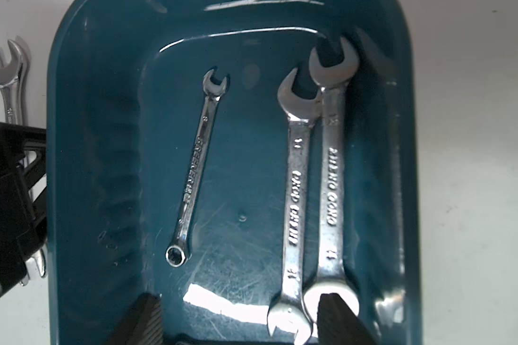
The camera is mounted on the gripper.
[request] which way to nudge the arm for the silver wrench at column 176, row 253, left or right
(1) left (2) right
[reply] 1
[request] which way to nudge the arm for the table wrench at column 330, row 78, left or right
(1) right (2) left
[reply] 1
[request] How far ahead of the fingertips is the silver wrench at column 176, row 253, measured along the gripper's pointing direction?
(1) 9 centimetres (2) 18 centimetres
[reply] 1
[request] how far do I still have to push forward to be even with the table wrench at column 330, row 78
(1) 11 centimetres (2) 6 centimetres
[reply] 1
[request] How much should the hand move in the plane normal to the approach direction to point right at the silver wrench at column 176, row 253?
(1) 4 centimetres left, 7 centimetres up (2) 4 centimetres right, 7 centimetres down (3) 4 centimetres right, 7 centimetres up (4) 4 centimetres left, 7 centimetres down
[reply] 4
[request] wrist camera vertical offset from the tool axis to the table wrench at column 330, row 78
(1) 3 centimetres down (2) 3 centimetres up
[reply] 2
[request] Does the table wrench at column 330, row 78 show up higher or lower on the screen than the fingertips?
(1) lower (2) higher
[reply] 2
